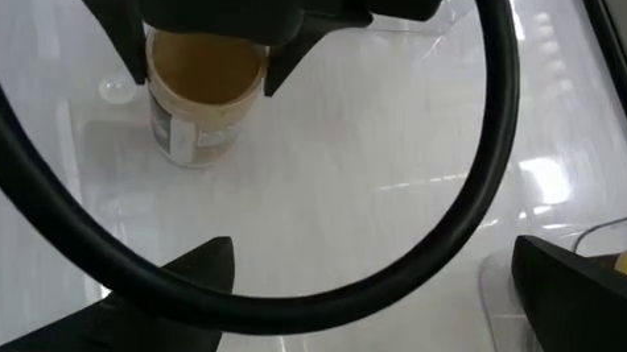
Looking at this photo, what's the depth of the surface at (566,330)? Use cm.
8 cm

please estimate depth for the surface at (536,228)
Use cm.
40 cm

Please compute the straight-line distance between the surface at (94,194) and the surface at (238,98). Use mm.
136 mm

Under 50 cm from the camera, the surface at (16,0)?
yes

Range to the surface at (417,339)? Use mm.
332 mm

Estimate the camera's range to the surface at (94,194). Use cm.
29 cm

